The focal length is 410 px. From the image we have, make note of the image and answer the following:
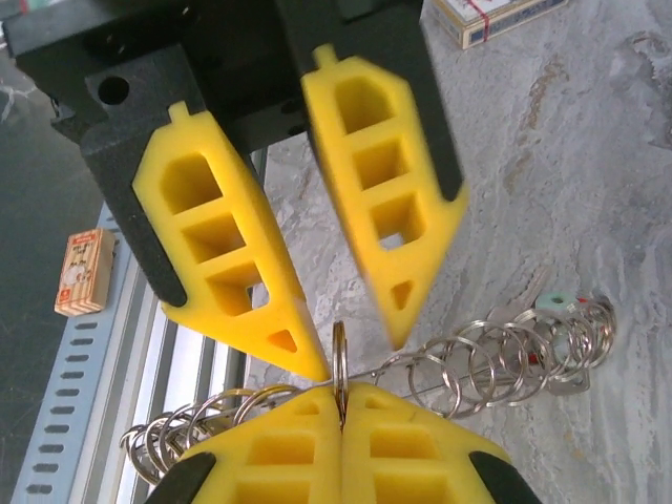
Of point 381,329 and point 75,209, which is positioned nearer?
point 381,329

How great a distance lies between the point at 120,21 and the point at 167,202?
0.035 m

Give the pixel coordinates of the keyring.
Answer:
[441,365]

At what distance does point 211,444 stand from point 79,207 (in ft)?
1.107

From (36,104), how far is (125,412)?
1.144 ft

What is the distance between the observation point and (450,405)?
0.683ft

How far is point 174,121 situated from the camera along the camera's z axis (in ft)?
0.267

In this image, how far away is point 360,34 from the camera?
81mm

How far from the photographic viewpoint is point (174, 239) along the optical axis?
0.083m

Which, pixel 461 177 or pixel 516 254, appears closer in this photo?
pixel 461 177

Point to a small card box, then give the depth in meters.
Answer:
(494,16), 0.302 meters

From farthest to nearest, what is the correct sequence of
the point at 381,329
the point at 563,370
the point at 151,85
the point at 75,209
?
1. the point at 75,209
2. the point at 381,329
3. the point at 563,370
4. the point at 151,85

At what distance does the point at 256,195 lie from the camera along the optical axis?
101mm

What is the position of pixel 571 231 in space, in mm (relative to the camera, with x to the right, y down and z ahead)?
(135, -12, 235)

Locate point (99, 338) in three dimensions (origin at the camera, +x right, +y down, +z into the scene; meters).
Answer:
(-0.161, 0.058, 0.275)

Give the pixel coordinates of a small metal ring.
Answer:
[338,357]

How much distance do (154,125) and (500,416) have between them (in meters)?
0.199

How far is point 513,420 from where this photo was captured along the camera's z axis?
0.655 ft

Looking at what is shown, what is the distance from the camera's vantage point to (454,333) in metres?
0.219

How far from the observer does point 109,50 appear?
0.082 metres
